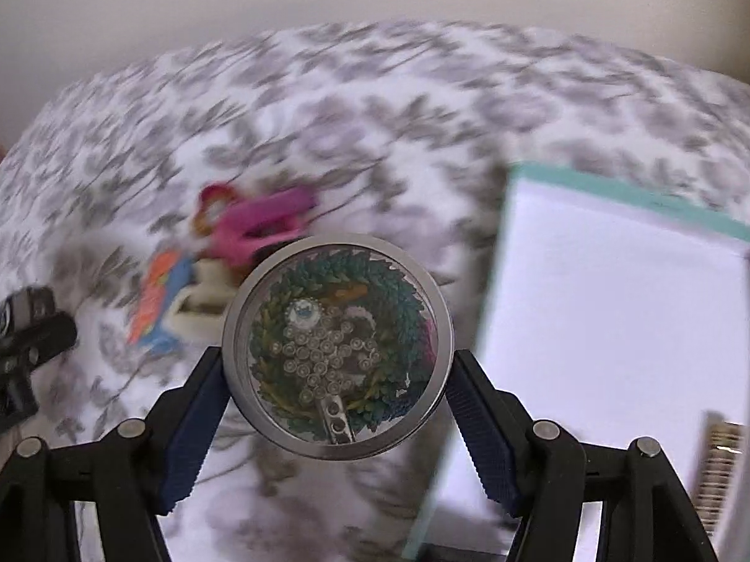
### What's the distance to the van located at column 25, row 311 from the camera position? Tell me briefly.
From the lens, the van located at column 25, row 311 is about 0.131 metres away.

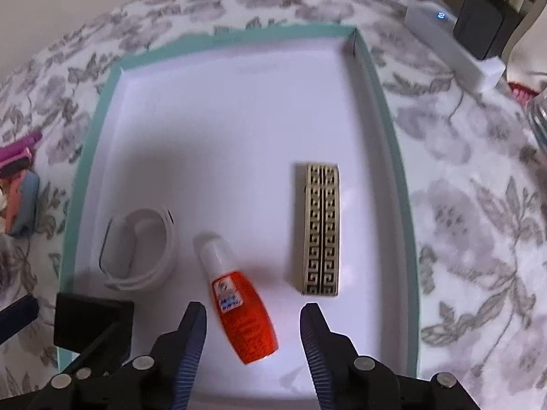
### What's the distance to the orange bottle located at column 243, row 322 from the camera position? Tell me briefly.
From the lens, the orange bottle located at column 243, row 322 is about 0.149 metres away.

